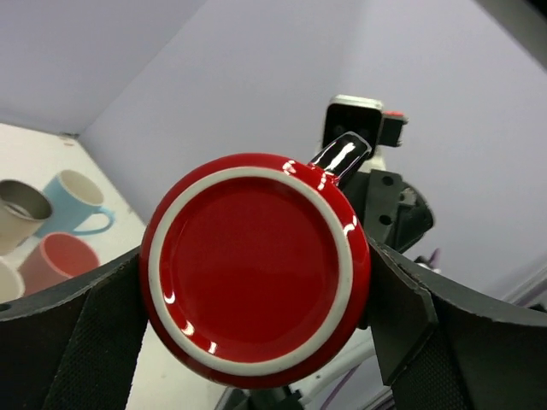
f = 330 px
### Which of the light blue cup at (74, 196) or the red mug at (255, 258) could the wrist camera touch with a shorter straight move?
the red mug

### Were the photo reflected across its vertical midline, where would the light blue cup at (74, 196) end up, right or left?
right

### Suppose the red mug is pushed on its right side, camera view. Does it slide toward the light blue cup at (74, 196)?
yes

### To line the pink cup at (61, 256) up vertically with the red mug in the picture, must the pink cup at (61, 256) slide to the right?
yes

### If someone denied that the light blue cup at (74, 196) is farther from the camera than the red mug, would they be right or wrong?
wrong

